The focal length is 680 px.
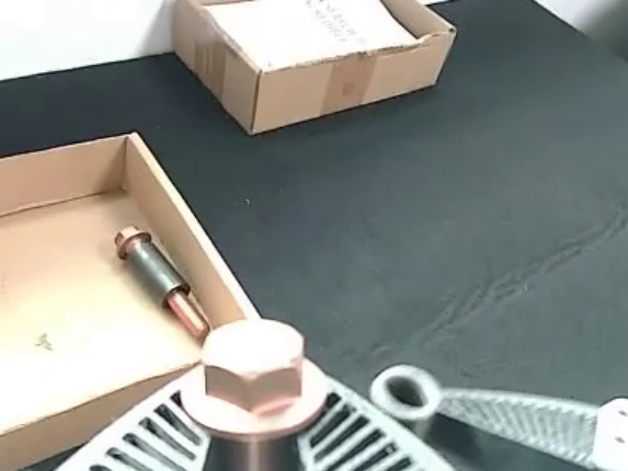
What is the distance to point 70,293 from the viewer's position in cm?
33.9

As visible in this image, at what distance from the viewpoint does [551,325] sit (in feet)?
1.401

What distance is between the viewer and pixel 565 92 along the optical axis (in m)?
0.634

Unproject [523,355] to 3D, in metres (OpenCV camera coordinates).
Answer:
(0.124, 0.071, 0.404)

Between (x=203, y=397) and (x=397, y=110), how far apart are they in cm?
46.4

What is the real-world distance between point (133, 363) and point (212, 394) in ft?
0.751

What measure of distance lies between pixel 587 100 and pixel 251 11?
12.93 inches

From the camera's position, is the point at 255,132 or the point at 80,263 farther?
the point at 255,132

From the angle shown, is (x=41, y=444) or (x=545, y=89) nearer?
(x=41, y=444)

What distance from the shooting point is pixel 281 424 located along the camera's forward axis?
102 mm

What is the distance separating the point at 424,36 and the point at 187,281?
293mm

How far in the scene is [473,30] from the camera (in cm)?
67.4

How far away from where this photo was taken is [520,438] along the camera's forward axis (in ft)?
0.584

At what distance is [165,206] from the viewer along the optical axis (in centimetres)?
36.5

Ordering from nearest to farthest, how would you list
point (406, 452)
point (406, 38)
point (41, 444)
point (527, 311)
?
point (406, 452), point (41, 444), point (527, 311), point (406, 38)

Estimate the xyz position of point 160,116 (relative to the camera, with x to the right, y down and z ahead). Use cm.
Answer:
(-10.4, -8.1, 47.0)

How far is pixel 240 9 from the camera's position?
0.500 m

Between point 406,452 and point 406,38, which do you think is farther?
point 406,38

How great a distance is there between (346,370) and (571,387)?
0.137 meters

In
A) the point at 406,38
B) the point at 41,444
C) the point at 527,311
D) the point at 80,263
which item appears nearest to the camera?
the point at 41,444

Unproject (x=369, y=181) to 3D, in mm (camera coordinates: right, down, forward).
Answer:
(38, -37, 477)

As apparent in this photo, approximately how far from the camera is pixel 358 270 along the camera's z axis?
16.45 inches

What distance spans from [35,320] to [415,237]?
0.782 feet
